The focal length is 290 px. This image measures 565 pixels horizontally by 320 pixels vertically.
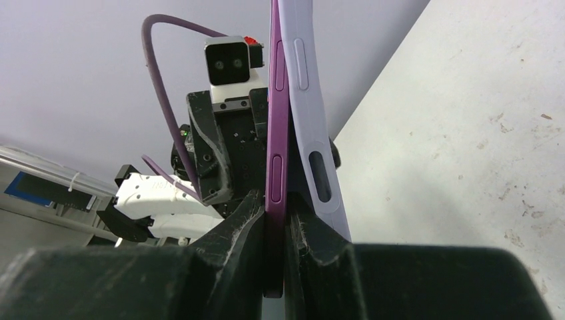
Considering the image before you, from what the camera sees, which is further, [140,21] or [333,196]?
[140,21]

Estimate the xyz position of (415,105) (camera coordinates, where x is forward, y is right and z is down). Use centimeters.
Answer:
(51.9, 24.3, -9.7)

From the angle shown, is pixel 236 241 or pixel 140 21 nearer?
pixel 236 241

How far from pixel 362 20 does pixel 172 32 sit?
42.6cm

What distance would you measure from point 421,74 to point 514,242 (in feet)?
1.137

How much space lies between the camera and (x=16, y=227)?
2.747 m

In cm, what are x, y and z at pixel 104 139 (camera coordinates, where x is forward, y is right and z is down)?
(72.6, -44.4, -5.0)

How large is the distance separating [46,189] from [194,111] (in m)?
0.778

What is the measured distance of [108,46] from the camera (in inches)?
24.55

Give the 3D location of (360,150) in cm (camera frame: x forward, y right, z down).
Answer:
(62.2, 17.1, -2.0)

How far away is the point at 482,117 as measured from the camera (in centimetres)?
38.6

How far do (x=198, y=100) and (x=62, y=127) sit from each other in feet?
2.093

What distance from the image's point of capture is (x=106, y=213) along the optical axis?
17.68 inches

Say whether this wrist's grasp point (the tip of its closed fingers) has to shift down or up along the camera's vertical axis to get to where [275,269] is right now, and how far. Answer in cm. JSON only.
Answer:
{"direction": "down", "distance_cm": 2.5}

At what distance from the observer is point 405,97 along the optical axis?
1.813 feet

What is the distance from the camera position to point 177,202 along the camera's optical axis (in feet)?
1.407

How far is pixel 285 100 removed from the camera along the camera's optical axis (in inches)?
4.37

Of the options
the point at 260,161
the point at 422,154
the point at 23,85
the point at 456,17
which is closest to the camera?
the point at 260,161

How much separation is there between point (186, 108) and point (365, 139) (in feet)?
1.412

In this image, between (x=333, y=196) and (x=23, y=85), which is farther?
(x=23, y=85)

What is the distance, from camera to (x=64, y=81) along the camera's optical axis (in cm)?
64.8

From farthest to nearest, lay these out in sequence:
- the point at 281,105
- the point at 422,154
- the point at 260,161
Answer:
the point at 422,154, the point at 260,161, the point at 281,105

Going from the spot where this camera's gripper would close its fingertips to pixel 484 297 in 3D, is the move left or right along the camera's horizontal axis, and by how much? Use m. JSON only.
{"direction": "right", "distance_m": 0.024}

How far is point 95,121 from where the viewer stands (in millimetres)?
701

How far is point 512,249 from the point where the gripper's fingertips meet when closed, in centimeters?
28.9

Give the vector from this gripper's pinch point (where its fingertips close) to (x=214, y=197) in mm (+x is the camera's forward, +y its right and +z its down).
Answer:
(90, -51, 13)

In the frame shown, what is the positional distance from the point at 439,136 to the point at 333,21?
1.208 feet
